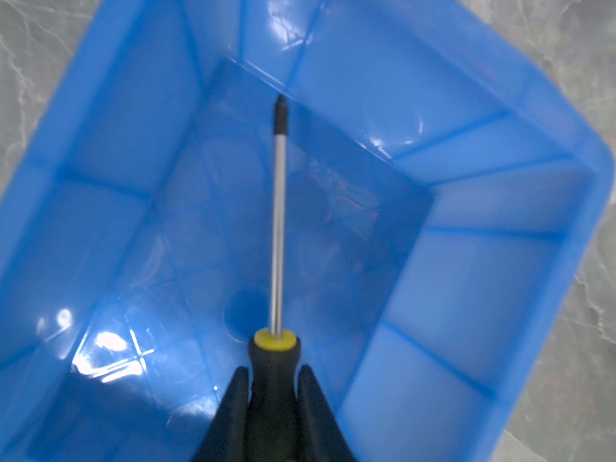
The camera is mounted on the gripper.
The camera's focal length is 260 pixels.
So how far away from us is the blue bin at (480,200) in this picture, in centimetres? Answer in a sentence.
The blue bin at (480,200) lies at roughly 10.8 cm from the camera.

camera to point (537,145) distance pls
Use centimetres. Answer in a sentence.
Point (537,145) is at a depth of 8.3 cm.

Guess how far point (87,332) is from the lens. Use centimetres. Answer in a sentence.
The z-distance from the camera to point (87,332) is 9.6 cm.

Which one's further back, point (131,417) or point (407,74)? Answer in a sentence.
Comparing point (407,74) and point (131,417), the more distant object is point (131,417).

